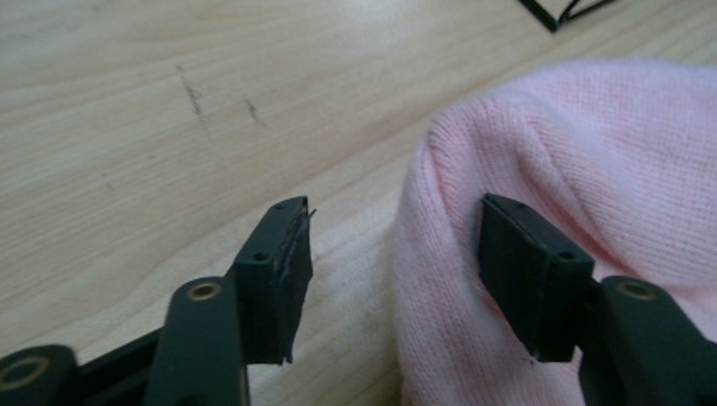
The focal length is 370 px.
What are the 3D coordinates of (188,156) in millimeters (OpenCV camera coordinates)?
(-70, -19, 150)

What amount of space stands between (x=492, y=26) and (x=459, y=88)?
4.4 centimetres

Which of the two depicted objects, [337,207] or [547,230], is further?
[337,207]

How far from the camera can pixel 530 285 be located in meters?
0.075

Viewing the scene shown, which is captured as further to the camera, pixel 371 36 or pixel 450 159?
pixel 371 36

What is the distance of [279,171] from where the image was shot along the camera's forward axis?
14.9 cm

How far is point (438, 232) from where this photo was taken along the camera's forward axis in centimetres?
9.4

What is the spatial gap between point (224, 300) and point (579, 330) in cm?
6.7

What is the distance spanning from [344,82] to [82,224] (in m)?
0.120

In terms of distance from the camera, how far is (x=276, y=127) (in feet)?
0.514

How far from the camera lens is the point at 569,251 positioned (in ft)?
0.232

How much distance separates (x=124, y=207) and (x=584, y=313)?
0.154 meters

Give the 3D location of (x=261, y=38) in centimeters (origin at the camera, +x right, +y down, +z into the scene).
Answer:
(-4.7, -7.9, 17.4)

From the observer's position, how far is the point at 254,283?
0.070 meters

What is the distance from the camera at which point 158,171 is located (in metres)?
0.148

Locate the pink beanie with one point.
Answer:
(592,170)

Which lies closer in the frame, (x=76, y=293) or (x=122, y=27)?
(x=76, y=293)

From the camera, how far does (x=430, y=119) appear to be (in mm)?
161
